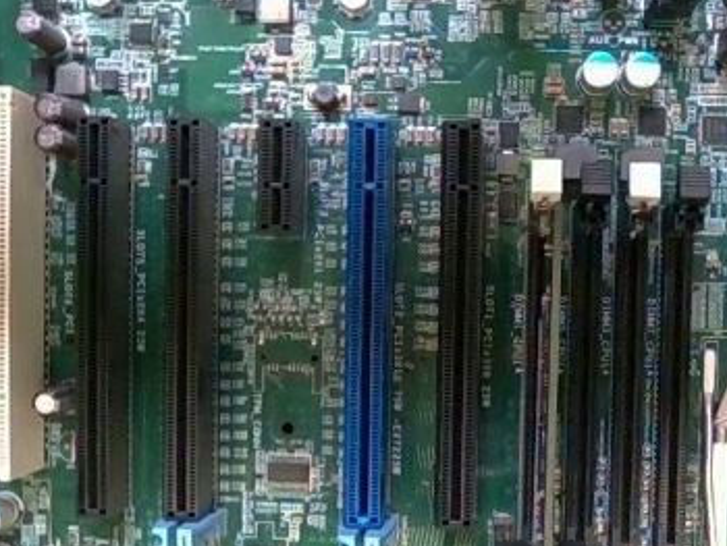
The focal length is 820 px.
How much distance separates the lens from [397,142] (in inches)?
7.52

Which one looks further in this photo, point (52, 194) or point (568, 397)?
point (52, 194)

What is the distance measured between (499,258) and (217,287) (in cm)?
6.6

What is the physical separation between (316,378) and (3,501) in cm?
7.8

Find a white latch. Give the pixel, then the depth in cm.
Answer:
(547, 181), 16.7 cm

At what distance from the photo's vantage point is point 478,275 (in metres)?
0.18

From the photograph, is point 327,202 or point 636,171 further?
point 327,202

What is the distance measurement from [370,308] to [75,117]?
0.261ft

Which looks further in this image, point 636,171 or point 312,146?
point 312,146

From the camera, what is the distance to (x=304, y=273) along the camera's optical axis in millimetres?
193

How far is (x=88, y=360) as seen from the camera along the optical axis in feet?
0.63

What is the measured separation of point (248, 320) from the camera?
7.66 inches

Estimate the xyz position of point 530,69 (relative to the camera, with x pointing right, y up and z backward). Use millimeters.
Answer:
(38, 46, -187)

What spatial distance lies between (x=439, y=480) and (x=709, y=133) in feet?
0.33

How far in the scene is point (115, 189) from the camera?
0.635ft

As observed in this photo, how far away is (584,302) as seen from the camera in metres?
0.18

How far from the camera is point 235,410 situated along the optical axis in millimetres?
194

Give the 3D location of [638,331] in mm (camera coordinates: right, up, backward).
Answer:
(61, -13, -177)

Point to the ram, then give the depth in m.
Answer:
(547, 389), 0.177 m
